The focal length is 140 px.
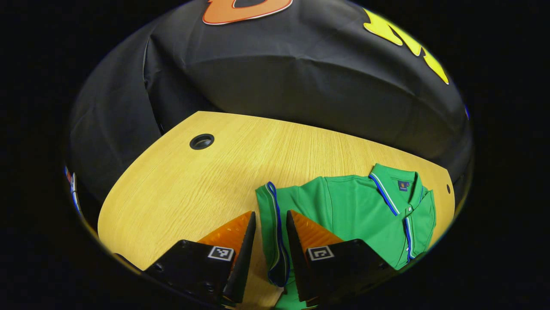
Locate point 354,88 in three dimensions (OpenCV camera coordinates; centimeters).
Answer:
(17.0, -16.4, 22.0)

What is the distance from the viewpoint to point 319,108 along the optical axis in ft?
0.911

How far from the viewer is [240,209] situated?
5.96 inches

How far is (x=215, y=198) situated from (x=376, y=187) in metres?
0.247

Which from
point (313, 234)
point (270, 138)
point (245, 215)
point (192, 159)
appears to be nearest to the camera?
point (313, 234)

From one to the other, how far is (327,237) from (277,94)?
11.87 inches

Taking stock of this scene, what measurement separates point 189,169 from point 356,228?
260mm

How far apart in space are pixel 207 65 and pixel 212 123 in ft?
0.585

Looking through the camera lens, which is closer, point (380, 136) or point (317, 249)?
point (317, 249)

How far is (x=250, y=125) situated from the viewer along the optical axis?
0.292m

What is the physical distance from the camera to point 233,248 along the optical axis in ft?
0.243

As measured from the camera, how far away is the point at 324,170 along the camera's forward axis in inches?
8.21

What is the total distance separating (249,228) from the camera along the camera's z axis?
0.107 metres

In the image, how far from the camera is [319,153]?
24.0cm

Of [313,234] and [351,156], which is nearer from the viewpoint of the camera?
[313,234]

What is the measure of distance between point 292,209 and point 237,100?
0.300 m

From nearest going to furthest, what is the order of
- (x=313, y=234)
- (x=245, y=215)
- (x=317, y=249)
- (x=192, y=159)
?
1. (x=317, y=249)
2. (x=313, y=234)
3. (x=245, y=215)
4. (x=192, y=159)

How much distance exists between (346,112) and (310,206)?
9.66 inches

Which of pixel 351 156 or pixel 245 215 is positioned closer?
pixel 245 215

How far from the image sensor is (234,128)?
28.2cm

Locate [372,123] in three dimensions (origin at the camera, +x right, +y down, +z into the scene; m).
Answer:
(0.236, -0.093, 0.260)

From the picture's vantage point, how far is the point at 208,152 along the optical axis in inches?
8.77

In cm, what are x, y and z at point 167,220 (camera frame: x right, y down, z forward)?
(-13.8, 9.2, 12.0)
